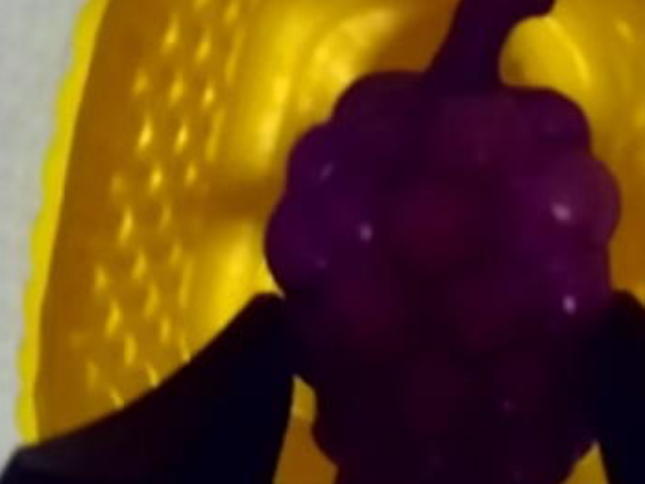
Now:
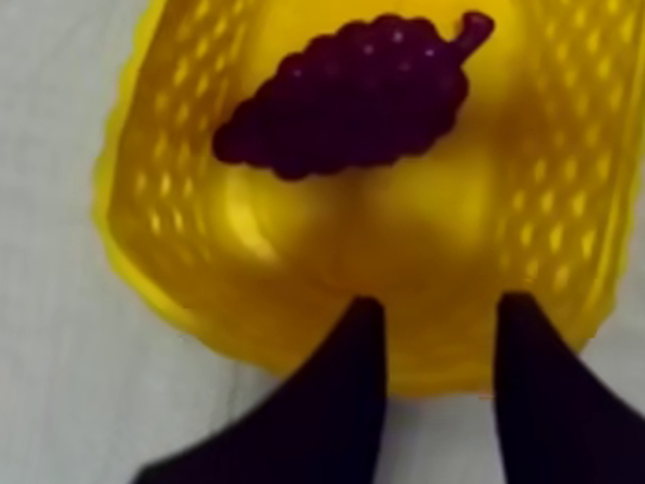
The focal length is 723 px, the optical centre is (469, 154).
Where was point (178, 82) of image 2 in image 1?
[121, 246]
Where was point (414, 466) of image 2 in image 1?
out of view
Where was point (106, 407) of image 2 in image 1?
out of view
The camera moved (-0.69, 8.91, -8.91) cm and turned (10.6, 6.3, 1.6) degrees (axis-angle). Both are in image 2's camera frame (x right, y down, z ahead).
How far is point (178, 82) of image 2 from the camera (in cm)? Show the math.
Match in image 1: (121, 246)
Lens distortion: too large to triangulate
Depth by eye ≈ 25.5 cm
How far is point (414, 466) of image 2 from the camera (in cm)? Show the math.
Match in image 1: out of view, so can't triangulate
Depth by eye ≈ 31.8 cm
